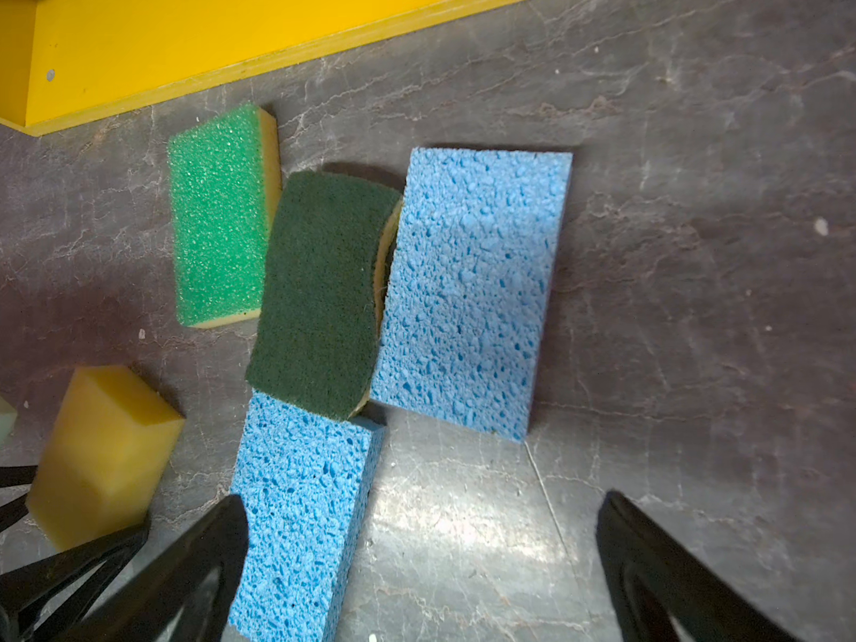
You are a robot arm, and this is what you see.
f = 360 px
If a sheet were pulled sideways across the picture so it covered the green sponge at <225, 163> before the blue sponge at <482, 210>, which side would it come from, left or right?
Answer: left
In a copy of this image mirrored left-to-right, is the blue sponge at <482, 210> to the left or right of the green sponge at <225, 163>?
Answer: left
